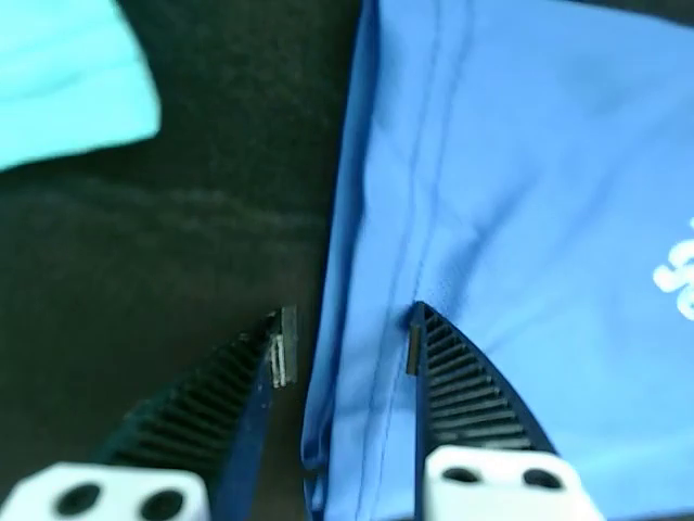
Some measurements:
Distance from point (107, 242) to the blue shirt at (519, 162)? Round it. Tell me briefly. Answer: That's roughly 10 cm.
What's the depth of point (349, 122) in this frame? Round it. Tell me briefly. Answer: I'd estimate 11 cm.
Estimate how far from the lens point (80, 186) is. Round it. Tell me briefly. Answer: Its depth is about 12 cm.
